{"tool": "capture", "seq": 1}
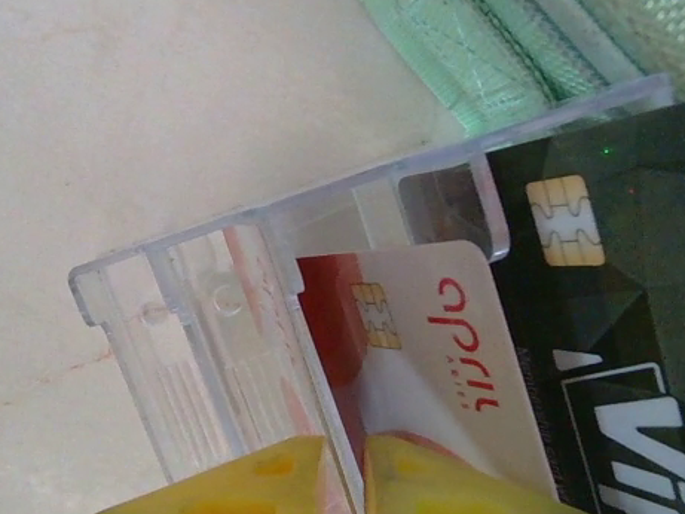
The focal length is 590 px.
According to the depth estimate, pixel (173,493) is seven centimetres from the camera.
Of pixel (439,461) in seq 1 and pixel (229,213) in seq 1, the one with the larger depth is pixel (229,213) in seq 1.
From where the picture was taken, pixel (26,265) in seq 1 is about sixteen centimetres away.
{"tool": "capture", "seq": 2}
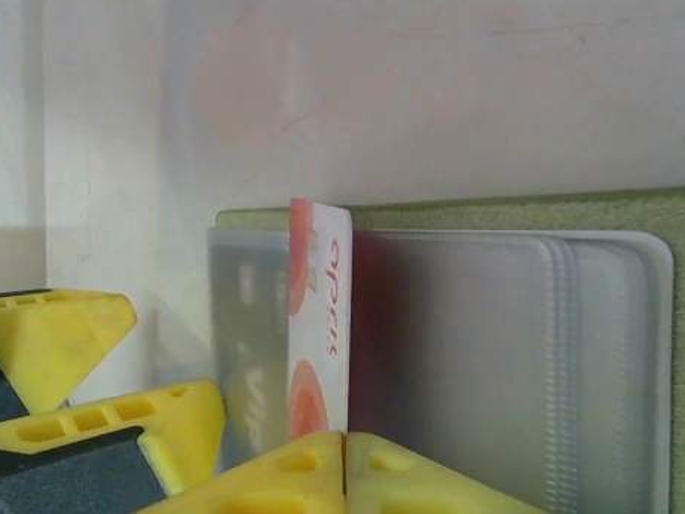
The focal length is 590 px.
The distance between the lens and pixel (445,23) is eleven centimetres.
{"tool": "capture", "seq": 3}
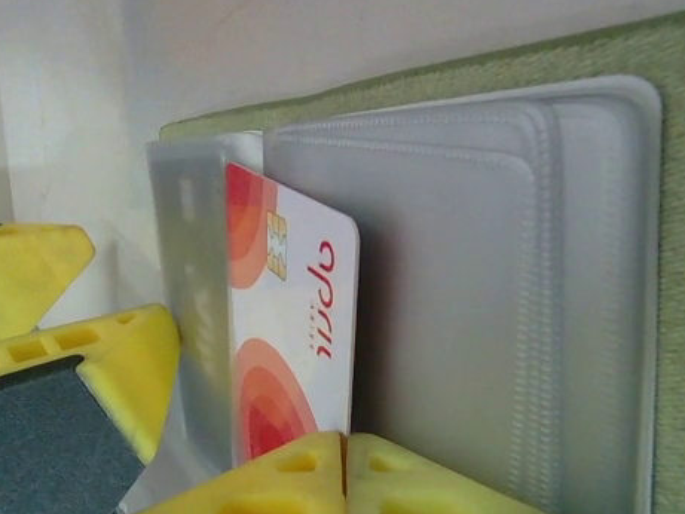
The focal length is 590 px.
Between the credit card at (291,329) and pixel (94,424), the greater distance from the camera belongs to pixel (94,424).
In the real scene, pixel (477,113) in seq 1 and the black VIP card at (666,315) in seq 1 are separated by eight centimetres, point to point.
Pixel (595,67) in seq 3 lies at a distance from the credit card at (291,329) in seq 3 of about seven centimetres.
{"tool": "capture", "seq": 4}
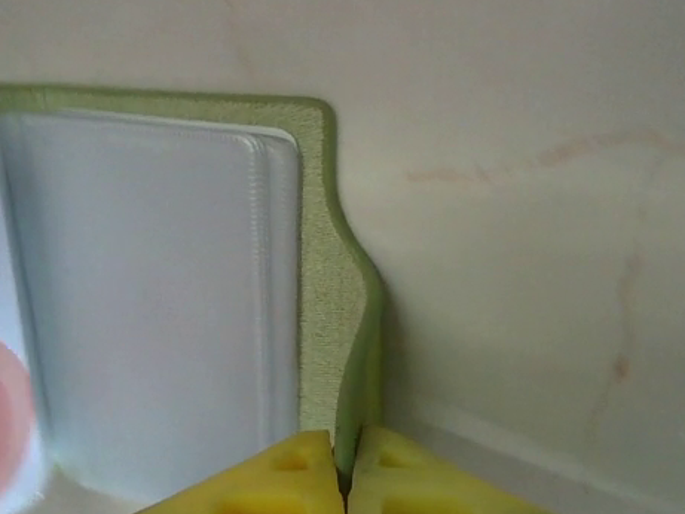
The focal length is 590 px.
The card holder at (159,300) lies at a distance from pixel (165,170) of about three centimetres.
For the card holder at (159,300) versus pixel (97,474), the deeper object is pixel (97,474).
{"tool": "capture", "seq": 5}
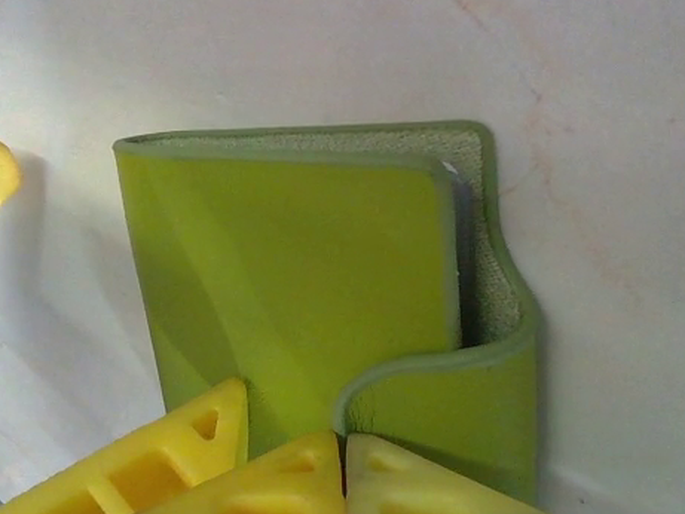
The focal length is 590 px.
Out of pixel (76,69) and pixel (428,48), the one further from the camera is pixel (76,69).
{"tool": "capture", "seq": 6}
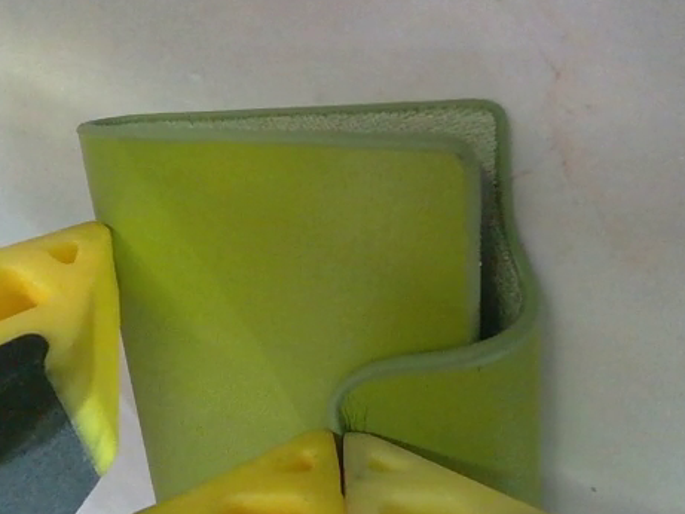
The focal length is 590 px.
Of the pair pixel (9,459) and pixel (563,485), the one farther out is pixel (563,485).
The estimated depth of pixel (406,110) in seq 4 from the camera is nine centimetres.
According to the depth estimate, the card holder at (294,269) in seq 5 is ten centimetres from the camera.
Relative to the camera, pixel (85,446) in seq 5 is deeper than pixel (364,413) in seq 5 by eleven centimetres.
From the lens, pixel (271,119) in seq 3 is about twelve centimetres away.
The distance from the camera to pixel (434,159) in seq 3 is nine centimetres.
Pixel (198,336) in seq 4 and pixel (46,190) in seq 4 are five centimetres apart.
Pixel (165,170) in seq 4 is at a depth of twelve centimetres.
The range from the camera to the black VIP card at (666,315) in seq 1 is six centimetres.
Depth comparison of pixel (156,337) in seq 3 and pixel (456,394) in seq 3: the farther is pixel (156,337) in seq 3.
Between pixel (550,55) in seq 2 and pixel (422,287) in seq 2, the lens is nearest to pixel (550,55) in seq 2.
